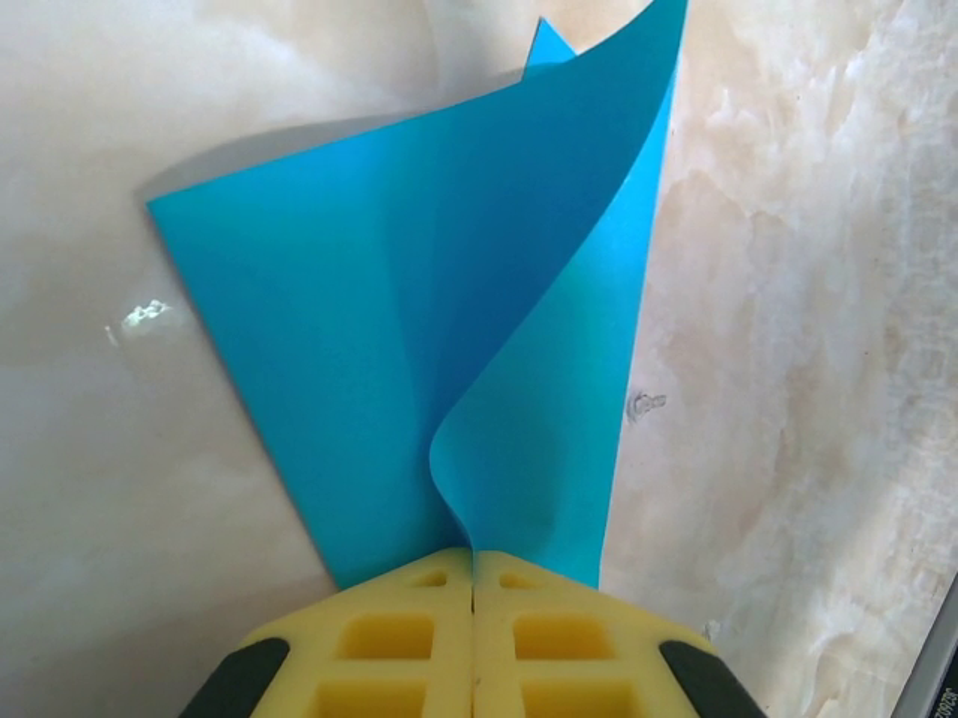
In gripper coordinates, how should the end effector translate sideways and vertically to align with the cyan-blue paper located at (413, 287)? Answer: 8 millimetres to the left and 46 millimetres up
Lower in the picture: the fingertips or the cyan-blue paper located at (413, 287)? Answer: the fingertips
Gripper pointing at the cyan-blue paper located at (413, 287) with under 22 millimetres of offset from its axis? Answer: no
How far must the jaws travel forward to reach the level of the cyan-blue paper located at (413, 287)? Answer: 8 millimetres
